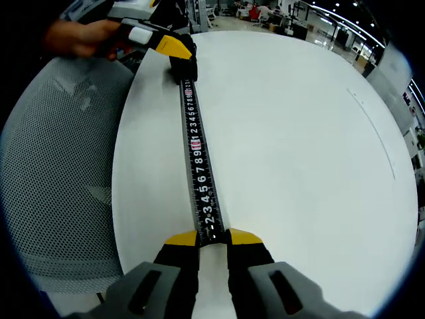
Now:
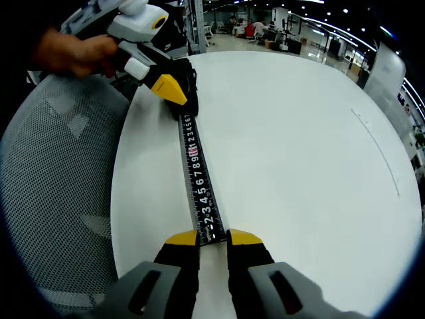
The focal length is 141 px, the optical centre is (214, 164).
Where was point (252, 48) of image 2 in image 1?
[255, 30]
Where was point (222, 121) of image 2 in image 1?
[218, 88]
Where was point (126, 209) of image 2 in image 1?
[126, 163]
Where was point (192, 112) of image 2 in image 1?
[193, 79]
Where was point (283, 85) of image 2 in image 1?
[281, 63]
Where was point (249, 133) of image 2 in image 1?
[243, 98]
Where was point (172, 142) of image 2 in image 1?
[172, 105]
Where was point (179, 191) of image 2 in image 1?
[176, 143]
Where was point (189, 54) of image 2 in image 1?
[191, 33]
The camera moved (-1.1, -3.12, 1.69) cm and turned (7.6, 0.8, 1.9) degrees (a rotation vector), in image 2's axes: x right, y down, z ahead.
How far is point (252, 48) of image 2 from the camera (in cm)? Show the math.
In image 1: (255, 30)
Lens distortion: too large to triangulate
Depth ~ 267.3 cm
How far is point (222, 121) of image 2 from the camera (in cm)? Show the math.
In image 1: (218, 88)
Lens distortion: too large to triangulate
Depth ~ 20.4 cm
